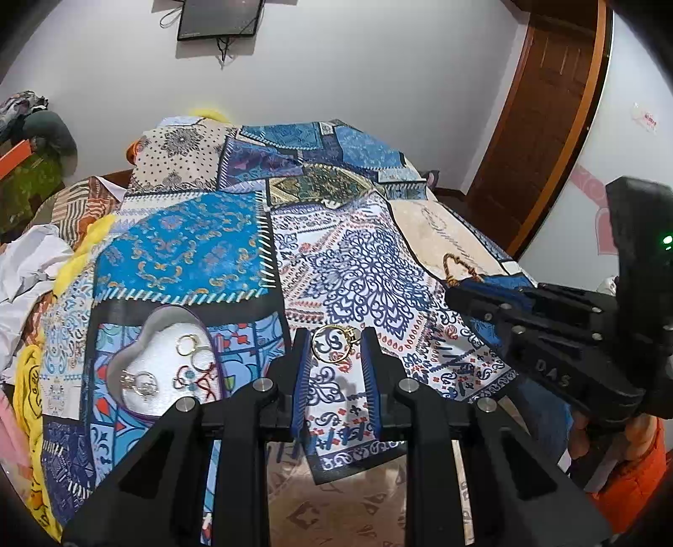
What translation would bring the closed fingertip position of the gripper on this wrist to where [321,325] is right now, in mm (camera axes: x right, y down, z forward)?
(-11, 5, 61)

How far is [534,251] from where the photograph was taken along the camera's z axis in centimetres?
101.3

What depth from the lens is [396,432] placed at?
0.065 meters

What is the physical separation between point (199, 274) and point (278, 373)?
20.8 cm

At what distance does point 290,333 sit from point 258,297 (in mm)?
64

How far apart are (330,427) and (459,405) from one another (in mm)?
95

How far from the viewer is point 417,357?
0.187 metres

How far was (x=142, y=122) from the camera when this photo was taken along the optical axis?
91.8cm

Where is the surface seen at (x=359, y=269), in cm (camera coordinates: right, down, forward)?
(2.0, -0.2, 23.4)

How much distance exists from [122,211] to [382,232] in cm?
51.6

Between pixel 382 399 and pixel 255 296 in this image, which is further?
pixel 255 296

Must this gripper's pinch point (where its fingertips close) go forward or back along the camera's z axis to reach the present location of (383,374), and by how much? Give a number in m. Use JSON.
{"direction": "back", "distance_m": 0.044}

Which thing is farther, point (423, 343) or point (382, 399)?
point (423, 343)

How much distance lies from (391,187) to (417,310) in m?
0.469

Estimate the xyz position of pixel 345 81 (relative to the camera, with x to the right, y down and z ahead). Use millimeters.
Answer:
(46, -1083, 1186)

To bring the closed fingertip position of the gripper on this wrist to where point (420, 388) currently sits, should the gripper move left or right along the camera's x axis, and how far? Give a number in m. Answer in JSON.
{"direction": "right", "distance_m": 0.027}

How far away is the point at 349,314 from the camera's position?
0.200 m

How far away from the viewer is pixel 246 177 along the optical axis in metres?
0.555

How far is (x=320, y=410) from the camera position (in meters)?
0.146

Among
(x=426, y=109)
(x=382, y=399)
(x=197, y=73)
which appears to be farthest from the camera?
(x=426, y=109)

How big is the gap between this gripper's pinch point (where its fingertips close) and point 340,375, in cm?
5.2

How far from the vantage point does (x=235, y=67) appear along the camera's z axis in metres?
0.938

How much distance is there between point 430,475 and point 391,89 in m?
1.738

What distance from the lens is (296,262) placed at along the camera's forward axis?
0.276m

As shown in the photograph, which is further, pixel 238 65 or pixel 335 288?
pixel 238 65

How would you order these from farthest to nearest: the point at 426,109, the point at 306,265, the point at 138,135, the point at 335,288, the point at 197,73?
1. the point at 426,109
2. the point at 138,135
3. the point at 197,73
4. the point at 306,265
5. the point at 335,288

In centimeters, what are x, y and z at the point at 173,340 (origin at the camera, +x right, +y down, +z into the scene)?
(-13.2, 5.5, 17.3)
